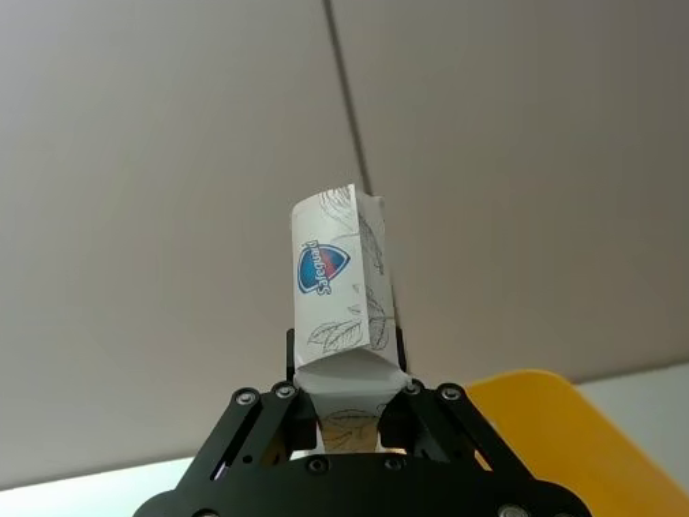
Compute the depth of the point at 77,68 in camera coordinates. Give it in inches.
roughly 16.2 inches

Is the point at 585,431 farther from the camera than the point at 419,400?
yes

Depth to the point at 569,333, please. Give it in inches.
roughly 19.9 inches

Which is nearest the camera out of the point at 505,167 and the point at 400,471?
the point at 400,471

How far are the point at 505,167 and the point at 77,68 from each other, in inches?
roughly 13.6 inches

What is the distance between the camera and the point at 620,228, in inches?
roughly 18.1 inches

How much is the distance from the point at 569,333 to the point at 400,471, in inches?
roughly 17.2 inches

